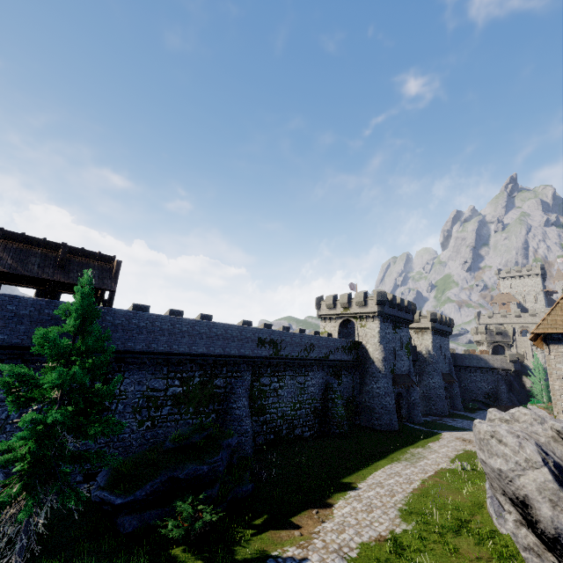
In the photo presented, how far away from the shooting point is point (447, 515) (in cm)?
1499

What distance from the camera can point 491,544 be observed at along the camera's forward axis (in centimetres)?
1244

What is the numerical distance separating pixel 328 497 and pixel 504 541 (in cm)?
847

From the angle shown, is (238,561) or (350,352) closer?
(238,561)

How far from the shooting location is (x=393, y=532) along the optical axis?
13609mm

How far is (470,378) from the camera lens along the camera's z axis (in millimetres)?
59438

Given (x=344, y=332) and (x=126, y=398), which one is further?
(x=344, y=332)

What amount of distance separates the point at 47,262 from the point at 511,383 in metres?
75.9

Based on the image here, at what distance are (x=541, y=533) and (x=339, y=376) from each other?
82.0 feet

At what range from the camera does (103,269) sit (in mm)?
19016

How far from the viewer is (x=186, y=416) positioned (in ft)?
67.9

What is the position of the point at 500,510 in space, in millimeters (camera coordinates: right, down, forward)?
(10952, 11435, 14047)

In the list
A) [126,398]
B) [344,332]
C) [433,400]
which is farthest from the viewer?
[433,400]

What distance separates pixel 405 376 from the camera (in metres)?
39.6

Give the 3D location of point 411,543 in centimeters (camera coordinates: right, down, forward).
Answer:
(579, 1167, 1255)

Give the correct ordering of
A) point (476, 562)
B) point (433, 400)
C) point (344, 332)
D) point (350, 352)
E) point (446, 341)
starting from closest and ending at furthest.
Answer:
point (476, 562) < point (350, 352) < point (344, 332) < point (433, 400) < point (446, 341)

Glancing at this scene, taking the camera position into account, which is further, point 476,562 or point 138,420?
point 138,420

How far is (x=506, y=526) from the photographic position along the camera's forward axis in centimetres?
1113

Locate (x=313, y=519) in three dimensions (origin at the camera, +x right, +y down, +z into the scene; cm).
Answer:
(167, 1236, 1462)

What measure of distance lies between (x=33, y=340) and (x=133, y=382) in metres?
10.00

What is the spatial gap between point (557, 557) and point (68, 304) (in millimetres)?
19875

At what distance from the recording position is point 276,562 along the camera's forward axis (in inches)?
442

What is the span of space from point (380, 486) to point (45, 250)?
2601 centimetres
